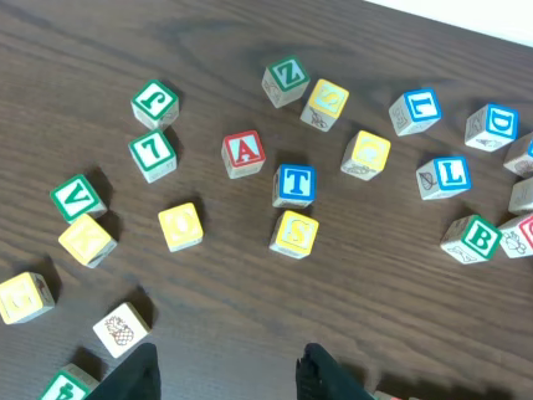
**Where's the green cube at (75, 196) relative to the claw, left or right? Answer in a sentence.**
From the hand's current position, the green cube at (75, 196) is to the left.

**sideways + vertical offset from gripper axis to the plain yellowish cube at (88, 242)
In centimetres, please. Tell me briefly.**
Go 10.6 cm to the left and 7.9 cm down.

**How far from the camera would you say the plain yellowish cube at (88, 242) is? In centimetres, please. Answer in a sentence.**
From the look of it, the plain yellowish cube at (88, 242) is 31.4 cm from the camera.

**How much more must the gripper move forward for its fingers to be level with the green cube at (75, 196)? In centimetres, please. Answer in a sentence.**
Along where the gripper points, the separation between its tips and the green cube at (75, 196) is 22.6 cm.

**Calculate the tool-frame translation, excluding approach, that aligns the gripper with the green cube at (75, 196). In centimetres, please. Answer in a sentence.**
The gripper should go 11.9 cm to the left and 5.0 cm down.

